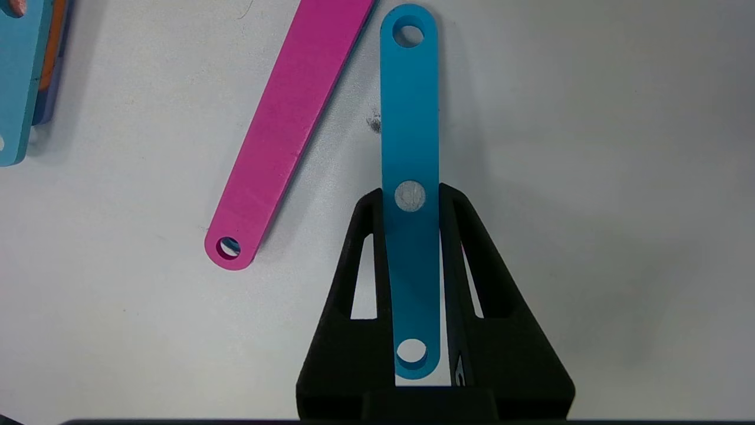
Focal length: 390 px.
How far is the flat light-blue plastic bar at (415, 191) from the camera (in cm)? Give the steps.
Physical size ≈ 1.8 cm
Endpoints: (383, 192), (438, 191)
Size in the image = sqrt((438 - 383)^2 + (192 - 191)^2) = 55 px
Distance = focal length * physical size / size in the image = 390 * 1.8 / 55 = 12.8 cm
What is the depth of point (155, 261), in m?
0.163
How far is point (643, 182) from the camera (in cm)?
13.8
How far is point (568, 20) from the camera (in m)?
0.123
